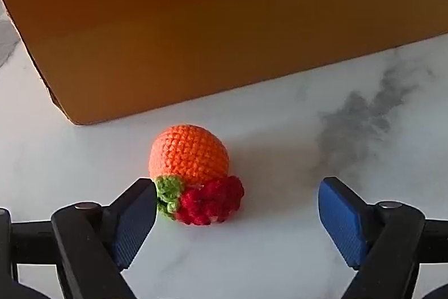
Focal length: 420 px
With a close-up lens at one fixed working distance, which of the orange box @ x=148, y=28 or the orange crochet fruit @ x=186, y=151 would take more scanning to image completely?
the orange box
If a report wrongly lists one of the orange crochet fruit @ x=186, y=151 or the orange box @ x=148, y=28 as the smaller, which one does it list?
the orange box
